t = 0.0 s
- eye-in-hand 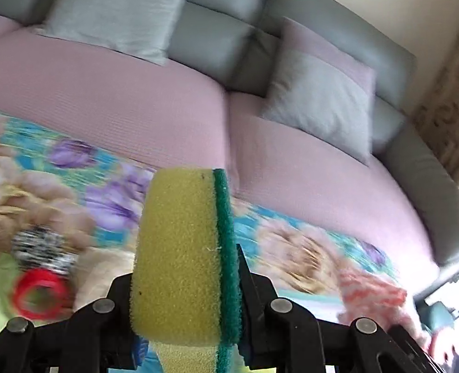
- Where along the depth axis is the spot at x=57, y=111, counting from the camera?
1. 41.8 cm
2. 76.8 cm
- 1.
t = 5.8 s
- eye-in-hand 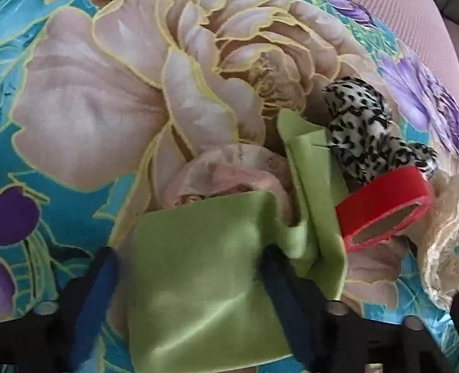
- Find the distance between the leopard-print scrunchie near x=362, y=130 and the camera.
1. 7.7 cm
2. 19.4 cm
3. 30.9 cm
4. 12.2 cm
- 4.
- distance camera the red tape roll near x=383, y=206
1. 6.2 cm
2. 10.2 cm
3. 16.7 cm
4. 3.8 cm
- 2.
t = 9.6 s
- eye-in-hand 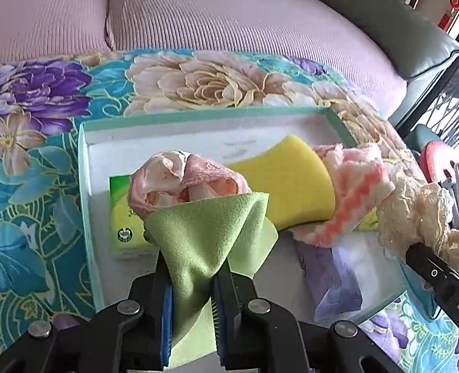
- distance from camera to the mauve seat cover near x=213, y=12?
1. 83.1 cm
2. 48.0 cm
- 2.
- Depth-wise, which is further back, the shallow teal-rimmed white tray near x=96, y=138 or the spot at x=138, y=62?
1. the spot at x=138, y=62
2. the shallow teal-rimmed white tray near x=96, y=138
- 1.
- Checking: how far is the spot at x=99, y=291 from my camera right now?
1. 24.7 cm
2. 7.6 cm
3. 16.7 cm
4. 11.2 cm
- 3.
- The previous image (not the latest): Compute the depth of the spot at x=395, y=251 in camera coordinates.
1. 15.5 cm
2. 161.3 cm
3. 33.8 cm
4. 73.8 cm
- 1.
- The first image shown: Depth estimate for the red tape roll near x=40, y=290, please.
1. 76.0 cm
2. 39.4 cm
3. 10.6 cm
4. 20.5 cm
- 4.
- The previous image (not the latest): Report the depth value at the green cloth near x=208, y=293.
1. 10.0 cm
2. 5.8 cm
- 1.
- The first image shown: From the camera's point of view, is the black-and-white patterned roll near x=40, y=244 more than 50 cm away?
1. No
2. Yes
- 1.
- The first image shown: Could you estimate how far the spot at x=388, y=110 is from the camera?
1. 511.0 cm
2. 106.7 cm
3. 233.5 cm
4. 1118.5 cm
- 2.
